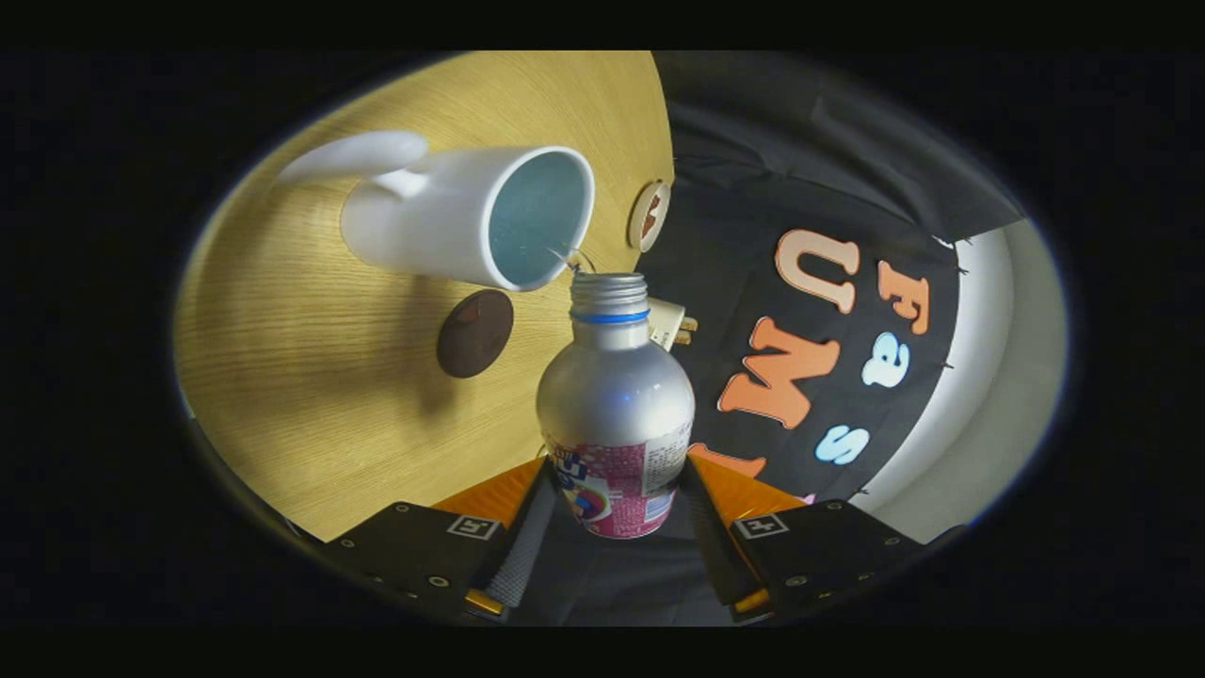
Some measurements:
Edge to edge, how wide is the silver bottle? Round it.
6 centimeters
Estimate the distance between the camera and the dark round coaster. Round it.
26 centimeters
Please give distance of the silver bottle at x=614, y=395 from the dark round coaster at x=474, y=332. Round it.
20 centimeters
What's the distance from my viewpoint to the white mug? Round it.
9 centimeters
